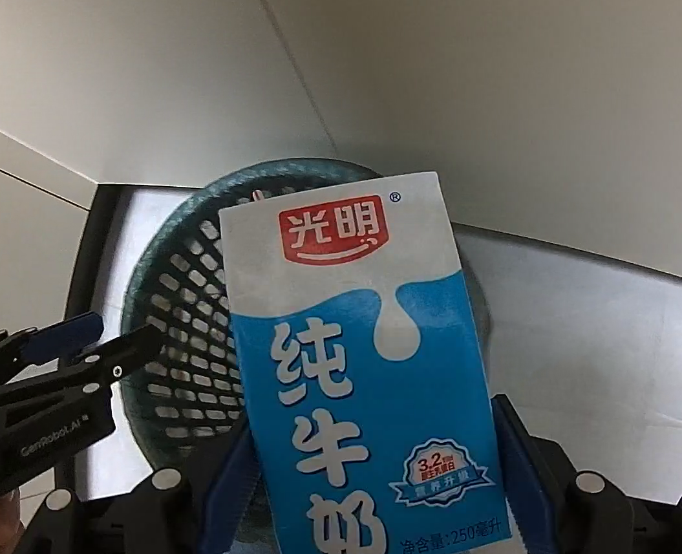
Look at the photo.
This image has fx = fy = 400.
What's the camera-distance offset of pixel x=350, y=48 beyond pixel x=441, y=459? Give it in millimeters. Pixel x=350, y=48 is farther by 87 millimetres.
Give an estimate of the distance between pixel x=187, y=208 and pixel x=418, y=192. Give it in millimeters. 241 millimetres or so.
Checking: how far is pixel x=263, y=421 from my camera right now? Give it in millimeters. About 91 millimetres from the camera.
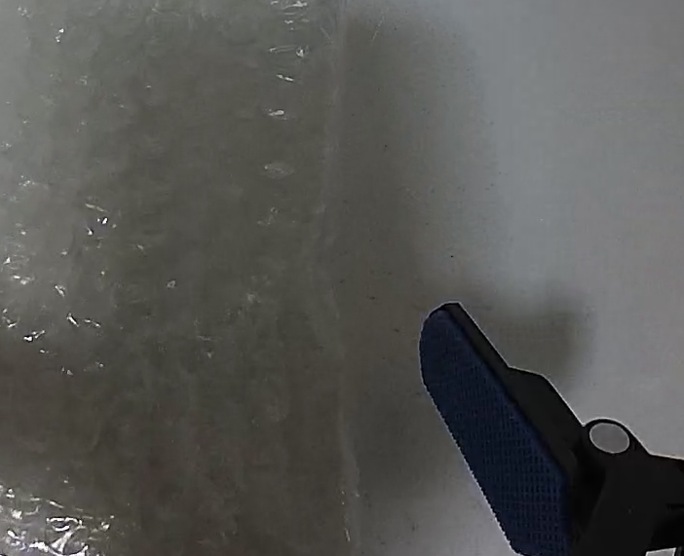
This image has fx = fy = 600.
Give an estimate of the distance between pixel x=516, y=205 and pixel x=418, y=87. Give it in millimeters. 42 millimetres or so.
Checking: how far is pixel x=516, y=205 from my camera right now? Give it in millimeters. About 158 millimetres from the camera.
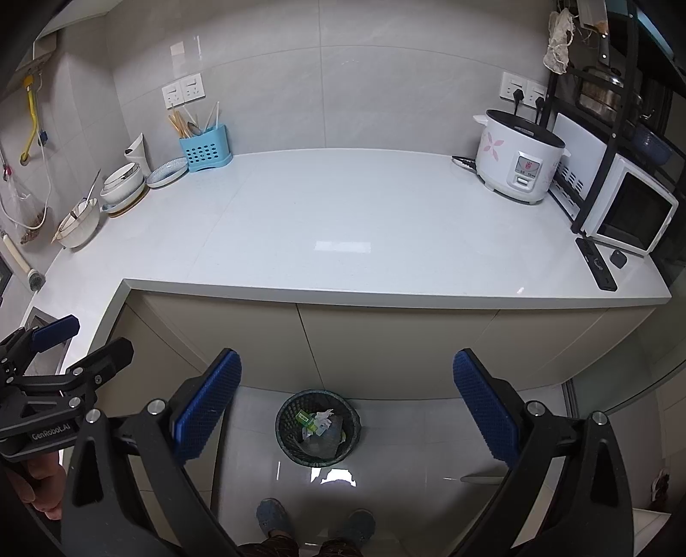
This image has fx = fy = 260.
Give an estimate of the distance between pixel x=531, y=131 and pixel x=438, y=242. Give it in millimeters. 531 millimetres or so.
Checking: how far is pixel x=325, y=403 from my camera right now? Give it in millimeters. About 911 millimetres from the camera.
